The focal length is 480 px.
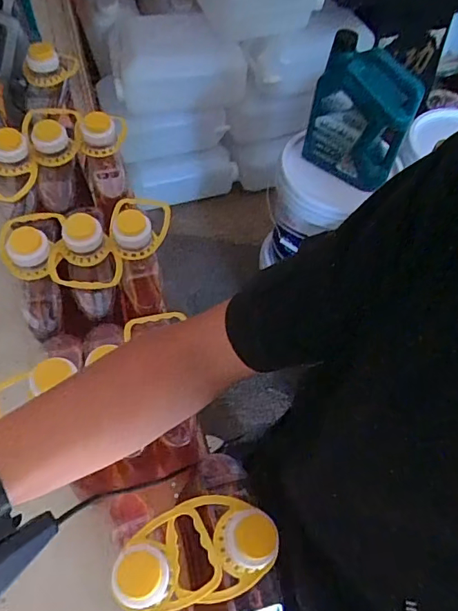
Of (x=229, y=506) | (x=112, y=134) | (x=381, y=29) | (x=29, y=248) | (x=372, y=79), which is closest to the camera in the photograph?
(x=229, y=506)

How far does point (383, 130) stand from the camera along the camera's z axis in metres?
1.124

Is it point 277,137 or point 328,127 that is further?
point 277,137

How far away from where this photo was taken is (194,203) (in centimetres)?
223.3

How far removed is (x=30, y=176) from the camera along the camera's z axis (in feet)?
2.277

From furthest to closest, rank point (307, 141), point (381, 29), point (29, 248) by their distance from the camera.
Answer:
point (381, 29)
point (307, 141)
point (29, 248)

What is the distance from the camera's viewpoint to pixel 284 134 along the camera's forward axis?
2.162 meters

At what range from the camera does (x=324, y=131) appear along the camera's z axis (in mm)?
1173

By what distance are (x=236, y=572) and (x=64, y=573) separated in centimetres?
32.0

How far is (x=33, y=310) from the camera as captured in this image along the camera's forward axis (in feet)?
1.955

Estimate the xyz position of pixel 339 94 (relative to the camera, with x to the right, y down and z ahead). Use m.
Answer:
(0.248, -0.475, 1.092)

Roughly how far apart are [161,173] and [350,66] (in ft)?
3.912

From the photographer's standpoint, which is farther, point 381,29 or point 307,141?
point 381,29

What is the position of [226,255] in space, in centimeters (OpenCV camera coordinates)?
(-1.1, -21.9, 211.7)

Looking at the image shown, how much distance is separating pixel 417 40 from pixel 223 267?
1345 millimetres

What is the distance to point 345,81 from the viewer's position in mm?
1069

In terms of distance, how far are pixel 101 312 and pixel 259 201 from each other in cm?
181.3

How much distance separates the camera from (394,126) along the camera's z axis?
3.646 ft

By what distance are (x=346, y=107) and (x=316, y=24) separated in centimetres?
96.0

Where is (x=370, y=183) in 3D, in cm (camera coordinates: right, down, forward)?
(35.0, -30.2, 119.7)

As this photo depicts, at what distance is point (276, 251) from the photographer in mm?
1437

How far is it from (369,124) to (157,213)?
1170mm

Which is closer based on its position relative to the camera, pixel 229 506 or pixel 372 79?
pixel 229 506
